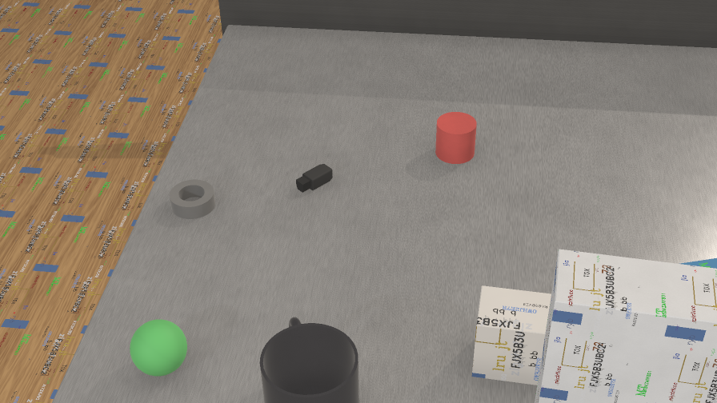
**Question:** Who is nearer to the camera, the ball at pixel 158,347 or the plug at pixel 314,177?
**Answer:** ball

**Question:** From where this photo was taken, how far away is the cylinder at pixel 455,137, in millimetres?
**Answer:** 1227

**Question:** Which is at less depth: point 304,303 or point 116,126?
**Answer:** point 304,303

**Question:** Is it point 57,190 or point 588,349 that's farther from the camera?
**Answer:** point 57,190

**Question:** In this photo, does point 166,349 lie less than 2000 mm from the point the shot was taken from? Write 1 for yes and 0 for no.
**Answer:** 1

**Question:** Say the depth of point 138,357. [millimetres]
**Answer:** 950

